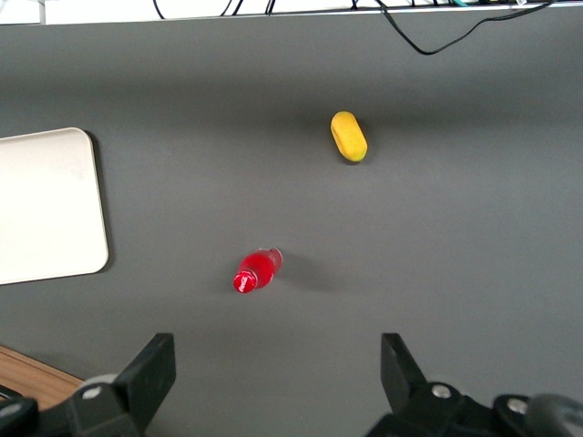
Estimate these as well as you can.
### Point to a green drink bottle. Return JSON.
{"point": null}

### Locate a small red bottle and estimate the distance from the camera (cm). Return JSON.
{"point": [255, 271], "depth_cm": 50.5}

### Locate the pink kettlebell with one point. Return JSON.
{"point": null}

